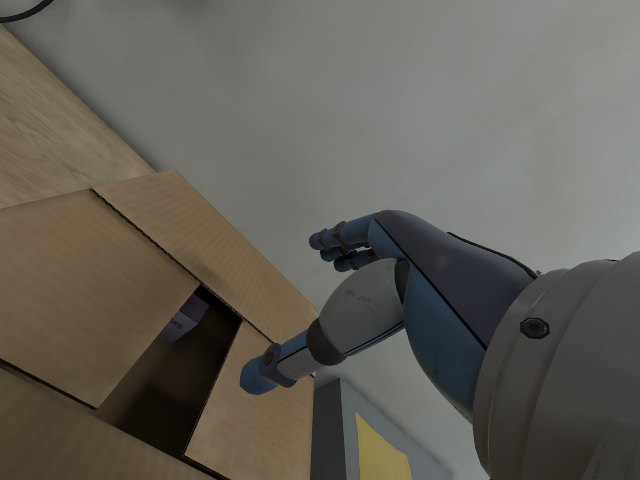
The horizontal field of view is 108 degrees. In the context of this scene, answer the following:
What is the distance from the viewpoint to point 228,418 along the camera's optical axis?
18.3 cm

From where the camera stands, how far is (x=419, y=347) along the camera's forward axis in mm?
65

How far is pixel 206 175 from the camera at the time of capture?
0.493m

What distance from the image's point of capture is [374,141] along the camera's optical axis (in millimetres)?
461

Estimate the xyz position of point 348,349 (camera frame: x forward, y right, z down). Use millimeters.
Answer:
(83, 10, 39)

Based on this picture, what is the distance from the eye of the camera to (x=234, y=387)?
0.202 meters

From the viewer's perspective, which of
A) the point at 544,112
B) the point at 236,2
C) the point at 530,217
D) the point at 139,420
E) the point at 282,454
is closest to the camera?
the point at 282,454

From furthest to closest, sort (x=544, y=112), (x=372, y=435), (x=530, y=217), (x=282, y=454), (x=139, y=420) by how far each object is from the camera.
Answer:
(x=372, y=435) → (x=530, y=217) → (x=544, y=112) → (x=139, y=420) → (x=282, y=454)

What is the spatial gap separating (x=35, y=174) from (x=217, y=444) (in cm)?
39.3

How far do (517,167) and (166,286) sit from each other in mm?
632

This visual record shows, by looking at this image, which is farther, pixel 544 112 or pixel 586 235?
pixel 586 235

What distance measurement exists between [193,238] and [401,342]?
0.643 m

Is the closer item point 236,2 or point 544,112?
point 236,2

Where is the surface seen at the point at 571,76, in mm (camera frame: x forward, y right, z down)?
(412, 444, -289)

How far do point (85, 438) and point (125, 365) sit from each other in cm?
4.4

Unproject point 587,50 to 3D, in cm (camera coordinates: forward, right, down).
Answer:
(39.7, 45.5, -32.2)

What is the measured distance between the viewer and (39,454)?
93 mm

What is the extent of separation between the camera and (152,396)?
25.9cm

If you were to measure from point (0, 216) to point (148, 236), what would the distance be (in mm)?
82

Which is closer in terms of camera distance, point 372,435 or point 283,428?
point 283,428

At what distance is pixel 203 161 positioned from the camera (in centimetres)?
48.2

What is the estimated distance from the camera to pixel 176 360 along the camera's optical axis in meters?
0.301

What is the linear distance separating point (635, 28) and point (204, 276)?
2.493ft
